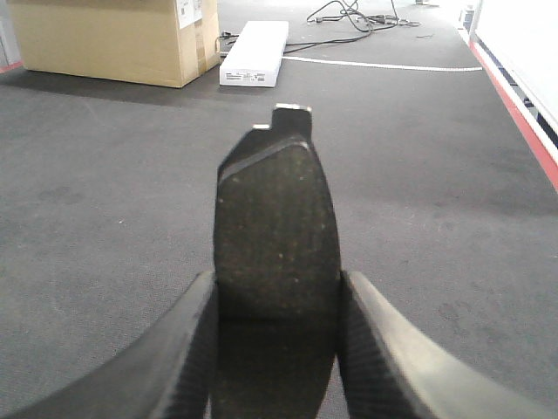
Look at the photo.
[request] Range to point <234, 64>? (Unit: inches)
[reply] About 41.7 in.
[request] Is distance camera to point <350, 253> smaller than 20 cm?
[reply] No.
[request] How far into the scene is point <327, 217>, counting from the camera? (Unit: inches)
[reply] About 4.6 in.
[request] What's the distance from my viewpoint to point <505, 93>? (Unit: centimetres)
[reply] About 102.8 cm.
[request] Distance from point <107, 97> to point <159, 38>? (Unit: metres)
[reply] About 0.177 m.
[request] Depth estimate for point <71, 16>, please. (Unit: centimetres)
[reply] About 101.7 cm.
